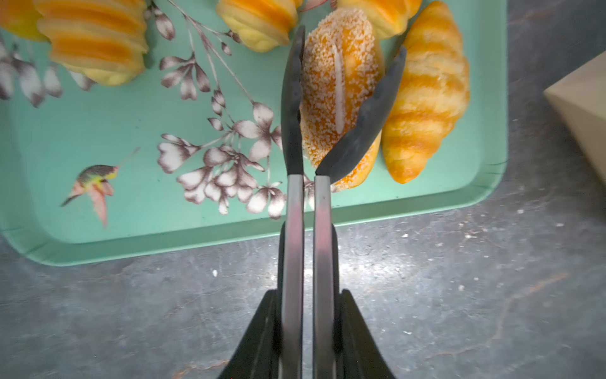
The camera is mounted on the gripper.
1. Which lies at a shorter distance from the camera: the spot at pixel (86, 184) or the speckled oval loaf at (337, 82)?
The speckled oval loaf at (337, 82), I think.
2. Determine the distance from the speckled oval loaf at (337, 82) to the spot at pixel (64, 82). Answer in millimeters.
Looks like 231 millimeters.
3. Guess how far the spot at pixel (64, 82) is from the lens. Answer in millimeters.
The camera is 178 millimeters from the spot at pixel (64, 82).
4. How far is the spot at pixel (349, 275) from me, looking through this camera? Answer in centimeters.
Maybe 22.2 centimeters.
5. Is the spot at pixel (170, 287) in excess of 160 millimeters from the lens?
yes
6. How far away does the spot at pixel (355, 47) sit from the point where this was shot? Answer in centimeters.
About 12.1 centimeters.
